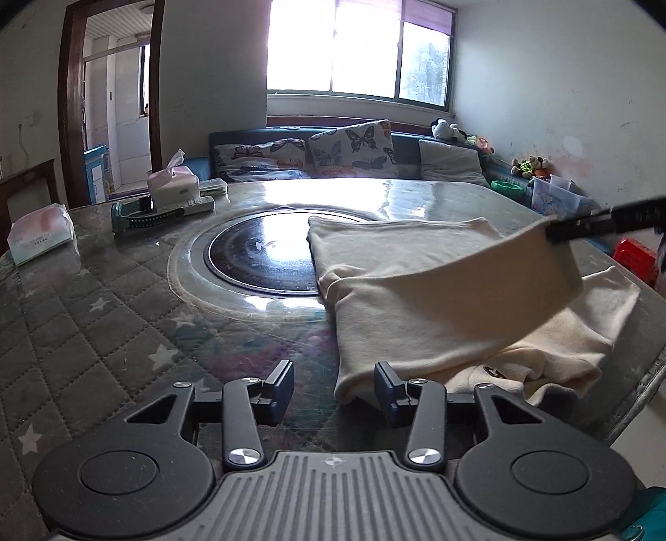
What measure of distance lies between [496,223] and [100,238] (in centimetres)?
70.0

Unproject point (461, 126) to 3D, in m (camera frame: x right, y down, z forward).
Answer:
(1.395, -1.840, 2.868)

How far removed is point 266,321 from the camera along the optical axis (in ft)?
0.83

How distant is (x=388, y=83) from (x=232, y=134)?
6.242 feet

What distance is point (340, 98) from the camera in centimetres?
256.6

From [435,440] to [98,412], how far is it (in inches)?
8.25

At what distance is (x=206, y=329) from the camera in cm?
23.8

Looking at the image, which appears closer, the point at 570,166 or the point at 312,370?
the point at 312,370

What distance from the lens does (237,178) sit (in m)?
1.70

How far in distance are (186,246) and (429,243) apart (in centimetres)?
31.7

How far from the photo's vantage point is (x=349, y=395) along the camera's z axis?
0.18 metres

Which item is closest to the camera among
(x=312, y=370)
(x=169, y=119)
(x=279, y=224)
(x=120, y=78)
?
(x=312, y=370)

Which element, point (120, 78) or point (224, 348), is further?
point (120, 78)

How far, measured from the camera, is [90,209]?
0.52 m

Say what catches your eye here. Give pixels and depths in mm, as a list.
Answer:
- dark round inset plate (262, 257): 358 mm
- quilted counter (83, 316): 234 mm

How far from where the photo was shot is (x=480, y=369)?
7.08 inches

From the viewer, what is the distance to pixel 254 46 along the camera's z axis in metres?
1.63

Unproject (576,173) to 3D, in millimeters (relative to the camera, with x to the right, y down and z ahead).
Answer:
(1858, -927, 1720)
